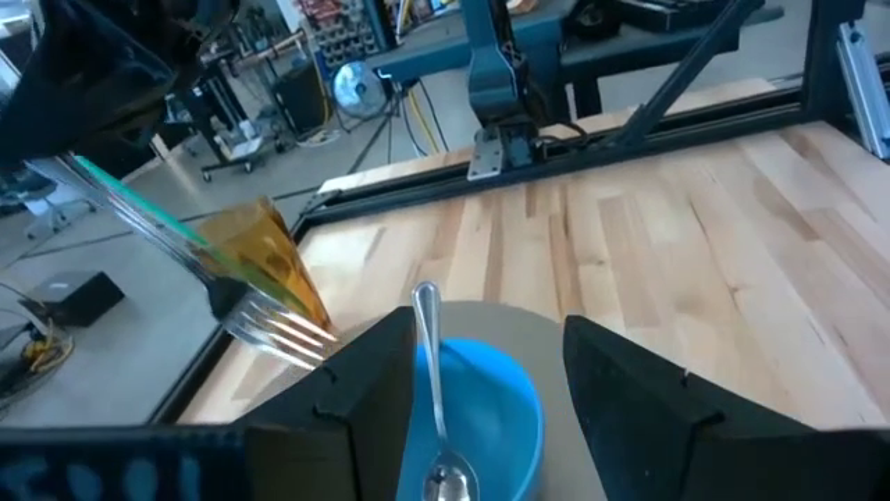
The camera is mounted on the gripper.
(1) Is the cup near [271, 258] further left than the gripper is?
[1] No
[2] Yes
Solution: 2
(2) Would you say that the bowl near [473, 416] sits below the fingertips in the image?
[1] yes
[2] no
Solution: 1
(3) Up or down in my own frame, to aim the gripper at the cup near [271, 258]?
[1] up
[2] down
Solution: 2
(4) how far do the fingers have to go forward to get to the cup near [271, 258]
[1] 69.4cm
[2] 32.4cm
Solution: 2
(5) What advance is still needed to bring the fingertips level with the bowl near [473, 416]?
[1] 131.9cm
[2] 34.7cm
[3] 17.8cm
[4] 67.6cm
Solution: 3
